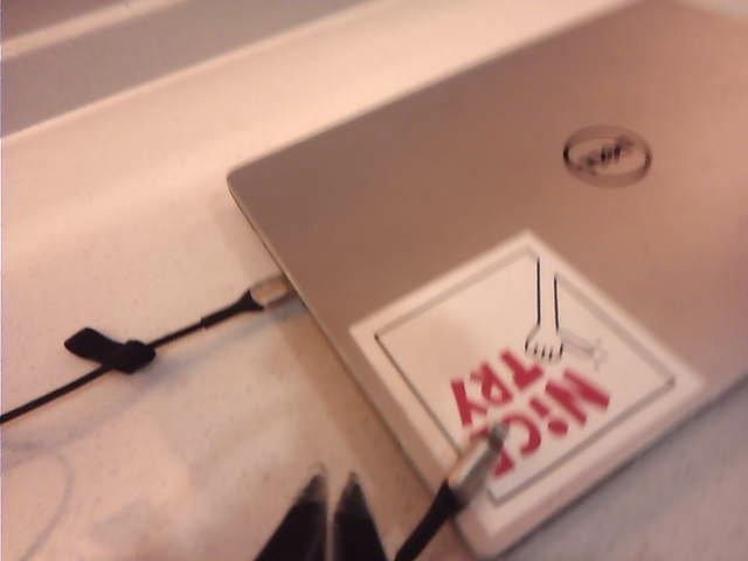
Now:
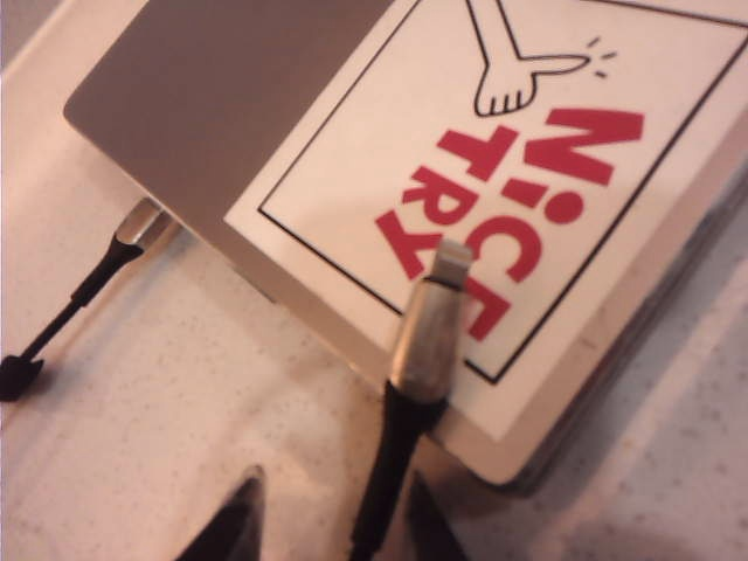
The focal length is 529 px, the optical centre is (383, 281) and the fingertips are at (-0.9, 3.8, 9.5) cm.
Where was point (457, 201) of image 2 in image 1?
[501, 394]
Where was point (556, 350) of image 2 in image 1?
[533, 500]
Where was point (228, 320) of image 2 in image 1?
[309, 384]
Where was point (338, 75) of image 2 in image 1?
[448, 274]
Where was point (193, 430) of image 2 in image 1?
[264, 448]
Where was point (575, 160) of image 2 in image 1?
[571, 404]
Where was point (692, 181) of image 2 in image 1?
[621, 443]
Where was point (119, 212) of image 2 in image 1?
[238, 264]
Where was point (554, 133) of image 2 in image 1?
[564, 383]
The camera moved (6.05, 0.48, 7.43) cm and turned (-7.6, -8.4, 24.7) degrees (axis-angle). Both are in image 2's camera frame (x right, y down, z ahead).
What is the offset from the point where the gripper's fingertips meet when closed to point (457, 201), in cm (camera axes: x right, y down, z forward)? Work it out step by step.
Same point in image 1: (501, 394)
Lens distortion: small
Without the rotation = (501, 394) rotated by (7.6, 8.4, -24.7) degrees = (605, 250)
Parallax in x = 605 - 457 = 148 px
Pixels from centre = 605 - 383 = 222 px
Depth = (focal length * move right - pixels from centre * move ahead) / parallax = (529 * 6.05 - 222 * 7.43) / 148 = (3200.45 - 1649.46) / 148 = 1550.99 / 148 = 10.5 cm
Right of the camera = (x - centre x) * depth / focal length = (457 - 383) * 10.5 / 529 = 1.5 cm
Down from the camera = (y - centre y) * depth / focal length = (201 - 281) * 10.5 / 529 = -1.6 cm
From the fingertips = (right, down, depth) - fingertips = (1.5, -1.6, 10.5) - (-0.9, 3.8, 9.5) = (2.4, -5.4, 1.0) cm
Between the fingers? no
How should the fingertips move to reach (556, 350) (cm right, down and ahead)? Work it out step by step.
Same point in image 1: (533, 500)
Lens distortion: small
Without the rotation = (533, 500) rotated by (7.6, 8.4, -24.7) degrees = (679, 335)
Parallax in x = 679 - 556 = 123 px
Pixels from centre = 679 - 383 = 296 px
Depth = (focal length * move right - pixels from centre * move ahead) / parallax = (529 * 6.05 - 296 * 7.43) / 123 = (3200.45 - 2199.28) / 123 = 1001.17 / 123 = 8.1 cm
Right of the camera = (x - centre x) * depth / focal length = (556 - 383) * 8.1 / 529 = 2.6 cm
Down from the camera = (y - centre y) * depth / focal length = (350 - 281) * 8.1 / 529 = 1.1 cm
From the fingertips = (right, down, depth) - fingertips = (2.6, 1.1, 8.1) - (-0.9, 3.8, 9.5) = (3.5, -2.7, -1.4) cm
Between the fingers? no
